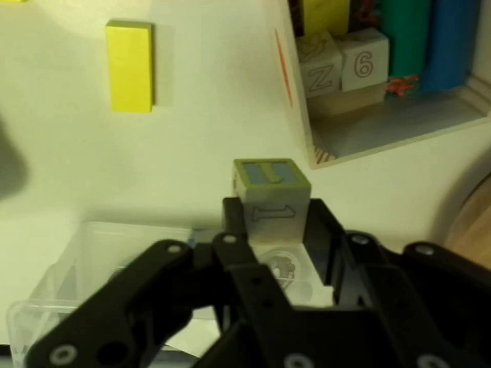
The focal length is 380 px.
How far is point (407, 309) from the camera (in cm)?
8.6
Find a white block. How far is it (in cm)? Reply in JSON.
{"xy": [274, 204], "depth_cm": 15.9}
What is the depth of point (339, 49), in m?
0.238
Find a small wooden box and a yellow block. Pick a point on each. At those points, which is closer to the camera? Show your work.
Small wooden box: pixel (299, 117), depth: about 23.5 cm
Yellow block: pixel (130, 69), depth: about 25.9 cm
Depths: 23.5 < 25.9
Closer: small wooden box
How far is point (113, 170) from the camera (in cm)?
32.2
